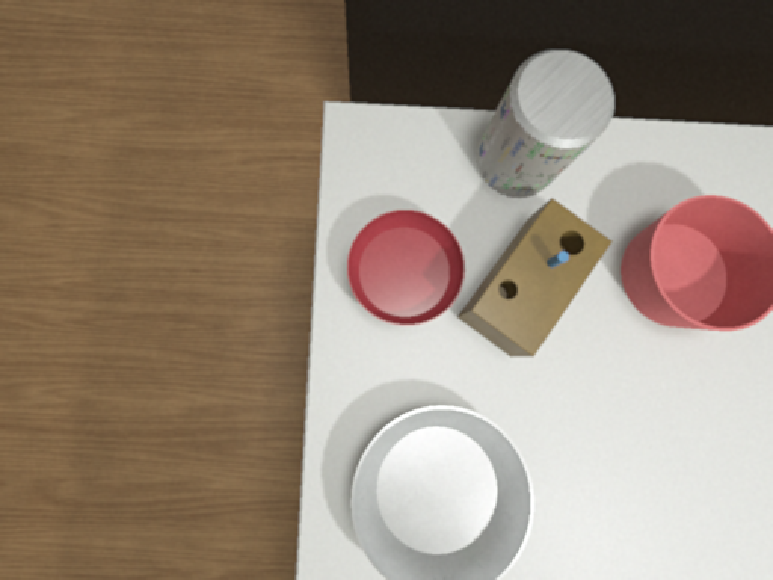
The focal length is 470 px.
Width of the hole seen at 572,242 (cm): 2cm
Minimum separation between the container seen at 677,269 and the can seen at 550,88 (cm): 8cm
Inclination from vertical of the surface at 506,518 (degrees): 37°
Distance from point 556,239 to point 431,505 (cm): 23cm
